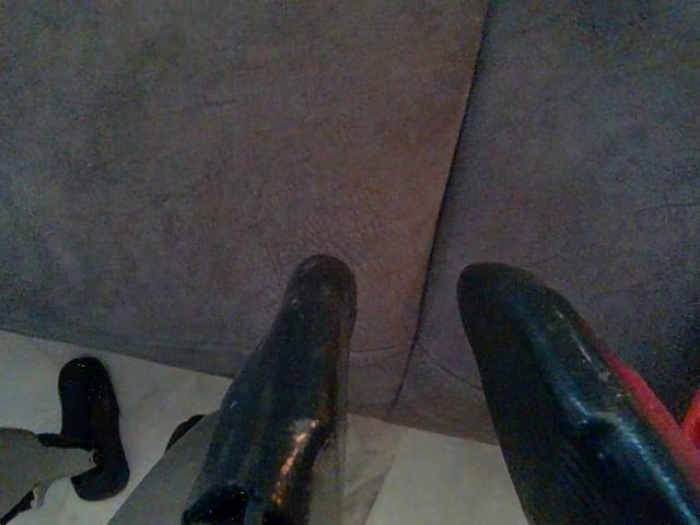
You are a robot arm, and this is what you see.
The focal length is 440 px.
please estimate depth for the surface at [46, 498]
roughly 60.0 centimeters
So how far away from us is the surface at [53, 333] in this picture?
roughly 25.9 centimeters
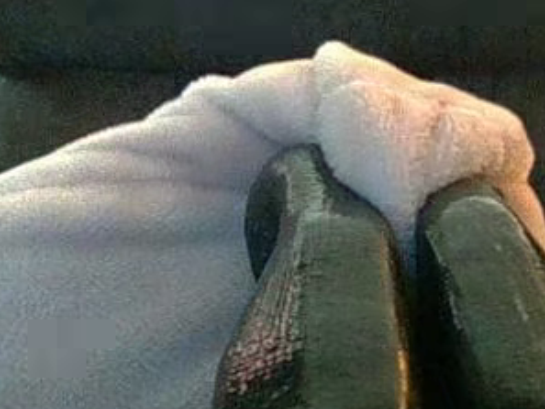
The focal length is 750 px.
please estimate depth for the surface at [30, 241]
roughly 10.1 centimeters
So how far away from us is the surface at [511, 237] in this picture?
roughly 7.0 centimeters
